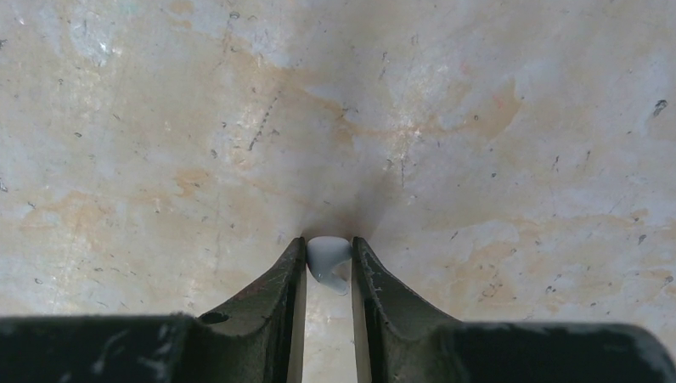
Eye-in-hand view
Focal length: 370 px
true distance point <404, 210> to point <355, 151> - 3.1 centimeters
point <380, 286> depth estimate - 9.3 centimeters
point <521, 146> depth (from camera) - 13.2 centimeters
d(point <380, 286>, point <315, 95>) - 6.7 centimeters
point <315, 95> camera distance - 12.4 centimeters
lens-to-point <208, 216> distance - 14.5 centimeters
dist point <521, 146> to point <208, 216> - 12.2 centimeters
